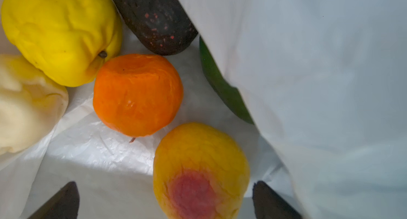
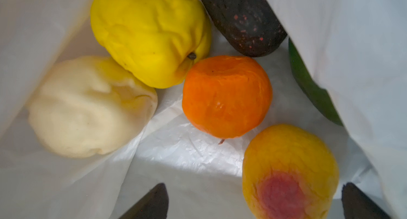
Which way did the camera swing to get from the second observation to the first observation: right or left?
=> right
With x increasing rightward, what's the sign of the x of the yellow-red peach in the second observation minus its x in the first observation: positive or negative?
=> positive
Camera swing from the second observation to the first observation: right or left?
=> right
